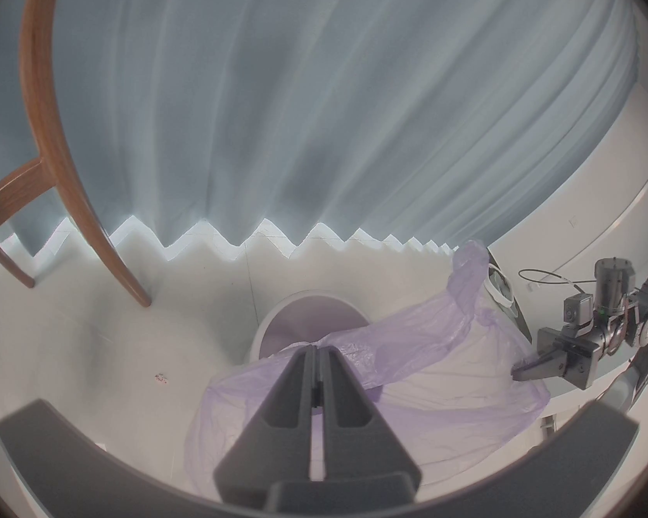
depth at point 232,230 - 49.8 centimetres
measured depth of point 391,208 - 75.5 centimetres
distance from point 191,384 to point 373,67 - 74.0 centimetres
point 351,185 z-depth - 62.8 centimetres
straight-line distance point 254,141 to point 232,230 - 26.7 centimetres
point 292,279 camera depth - 62.2 centimetres
